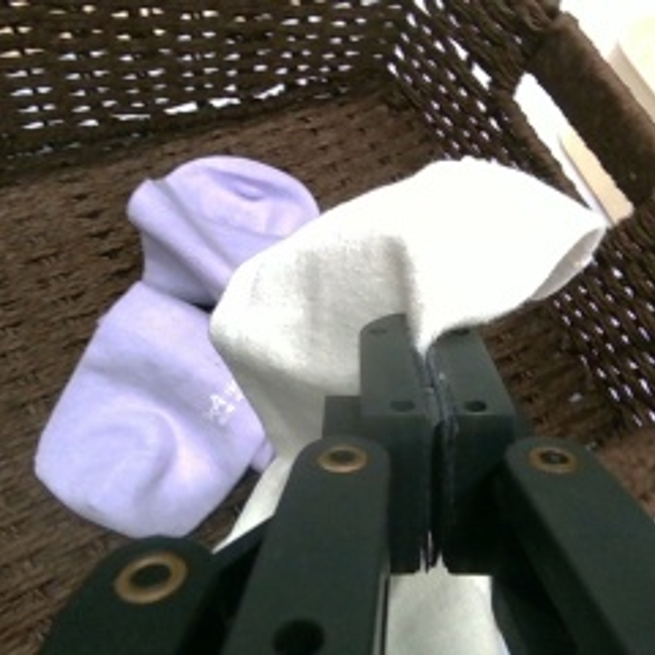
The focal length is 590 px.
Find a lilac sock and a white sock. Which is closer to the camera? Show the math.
Lilac sock: at (148, 410), depth: about 24.5 cm
White sock: at (394, 274), depth: about 11.0 cm
Compare the depths: 11.0 < 24.5
Answer: white sock
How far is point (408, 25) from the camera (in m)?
0.320
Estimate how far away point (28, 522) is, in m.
0.226
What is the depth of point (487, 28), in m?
0.272
